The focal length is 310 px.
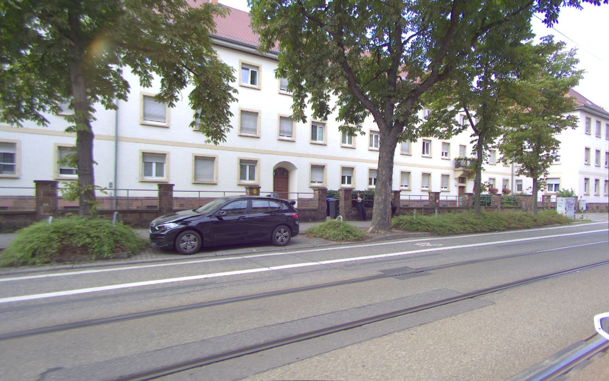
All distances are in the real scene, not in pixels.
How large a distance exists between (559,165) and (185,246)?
3835 centimetres

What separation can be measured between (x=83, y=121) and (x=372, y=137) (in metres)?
21.4

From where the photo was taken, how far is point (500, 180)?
116 ft

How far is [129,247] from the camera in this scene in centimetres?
779

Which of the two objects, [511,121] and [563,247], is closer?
[563,247]

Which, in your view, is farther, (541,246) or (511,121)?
(511,121)

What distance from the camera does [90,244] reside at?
7.15m

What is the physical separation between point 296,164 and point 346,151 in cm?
452

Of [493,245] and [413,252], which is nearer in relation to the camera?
[413,252]

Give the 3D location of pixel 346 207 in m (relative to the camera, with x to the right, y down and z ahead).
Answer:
(2.10, 0.77, 16.64)

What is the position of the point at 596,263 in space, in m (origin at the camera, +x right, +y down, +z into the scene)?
(6.73, 1.57, 7.26)

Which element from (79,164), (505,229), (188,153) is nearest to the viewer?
(79,164)

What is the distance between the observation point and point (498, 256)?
25.4 ft

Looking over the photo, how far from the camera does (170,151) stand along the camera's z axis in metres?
17.7

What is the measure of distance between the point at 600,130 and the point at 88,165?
4686 cm

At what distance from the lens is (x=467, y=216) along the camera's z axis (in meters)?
14.4

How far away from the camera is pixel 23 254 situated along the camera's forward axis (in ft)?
21.4

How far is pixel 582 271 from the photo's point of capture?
246 inches

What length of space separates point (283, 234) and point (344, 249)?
197cm

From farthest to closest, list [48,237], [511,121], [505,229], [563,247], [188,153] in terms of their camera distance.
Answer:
[511,121]
[188,153]
[505,229]
[563,247]
[48,237]

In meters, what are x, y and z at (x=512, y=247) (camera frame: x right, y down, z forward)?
(5.96, 1.52, 9.05)

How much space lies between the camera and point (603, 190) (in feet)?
116

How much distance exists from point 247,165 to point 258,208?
1035 cm
